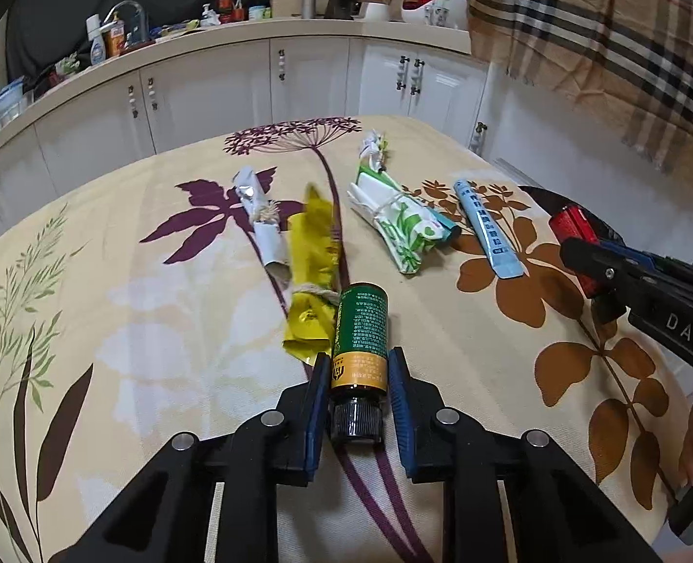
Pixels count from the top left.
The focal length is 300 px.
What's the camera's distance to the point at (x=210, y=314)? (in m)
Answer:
0.149 m, roughly.
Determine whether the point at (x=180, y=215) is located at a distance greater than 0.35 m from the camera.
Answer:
No
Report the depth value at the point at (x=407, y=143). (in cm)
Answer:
It's 30.5 cm away.
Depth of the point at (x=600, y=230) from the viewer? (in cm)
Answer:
38.7 cm.
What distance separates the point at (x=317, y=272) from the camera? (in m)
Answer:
About 0.147 m.
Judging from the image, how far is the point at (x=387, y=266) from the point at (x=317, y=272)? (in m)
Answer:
About 0.049 m, straight-line.
